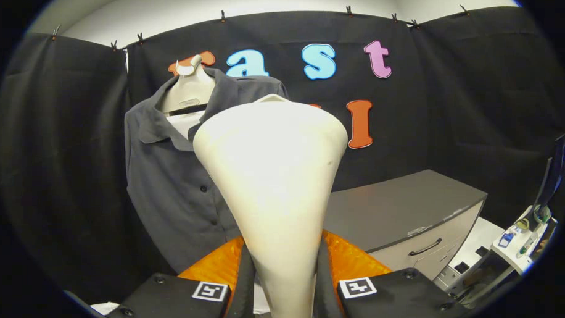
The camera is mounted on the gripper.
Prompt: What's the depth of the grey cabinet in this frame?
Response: about 47.5 centimeters

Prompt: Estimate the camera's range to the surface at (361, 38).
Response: about 108.5 centimeters

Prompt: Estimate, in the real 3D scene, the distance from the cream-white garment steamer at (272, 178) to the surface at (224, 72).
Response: about 123.0 centimeters

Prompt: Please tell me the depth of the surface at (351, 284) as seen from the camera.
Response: about 6.4 centimeters

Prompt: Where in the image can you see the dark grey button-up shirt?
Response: (174, 178)

